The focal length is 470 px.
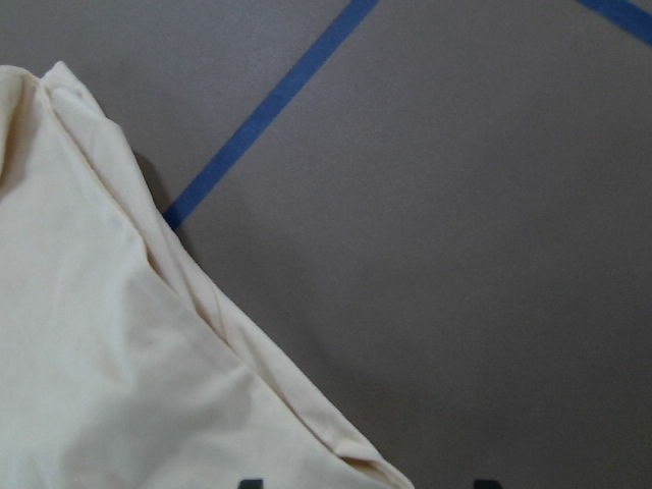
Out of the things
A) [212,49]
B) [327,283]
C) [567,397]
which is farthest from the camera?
[212,49]

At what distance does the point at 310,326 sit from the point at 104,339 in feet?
0.287

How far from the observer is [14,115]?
227 mm

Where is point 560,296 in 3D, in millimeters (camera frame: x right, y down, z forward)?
(83, 19, 167)

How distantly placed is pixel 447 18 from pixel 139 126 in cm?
14.7

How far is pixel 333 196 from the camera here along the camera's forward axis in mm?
194

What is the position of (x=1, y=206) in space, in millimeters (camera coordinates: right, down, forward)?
(-158, -18, 227)

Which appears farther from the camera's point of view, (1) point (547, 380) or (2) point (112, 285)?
(2) point (112, 285)

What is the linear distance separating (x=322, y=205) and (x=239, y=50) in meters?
0.085

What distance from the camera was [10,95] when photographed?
0.223 meters

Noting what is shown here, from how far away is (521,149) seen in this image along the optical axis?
178mm

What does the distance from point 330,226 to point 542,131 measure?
8.8 cm

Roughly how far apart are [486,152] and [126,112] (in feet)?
0.546

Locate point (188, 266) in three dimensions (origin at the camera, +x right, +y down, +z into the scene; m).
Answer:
(-0.059, 0.010, 0.203)

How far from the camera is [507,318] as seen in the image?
0.559 feet

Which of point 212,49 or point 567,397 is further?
point 212,49

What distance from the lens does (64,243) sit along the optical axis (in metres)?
0.215

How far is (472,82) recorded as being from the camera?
187 mm

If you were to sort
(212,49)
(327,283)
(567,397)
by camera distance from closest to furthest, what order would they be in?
(567,397) < (327,283) < (212,49)

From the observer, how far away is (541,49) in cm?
18.2

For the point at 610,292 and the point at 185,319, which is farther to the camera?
the point at 185,319

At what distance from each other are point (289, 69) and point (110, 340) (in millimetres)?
139

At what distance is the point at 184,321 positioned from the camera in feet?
0.634
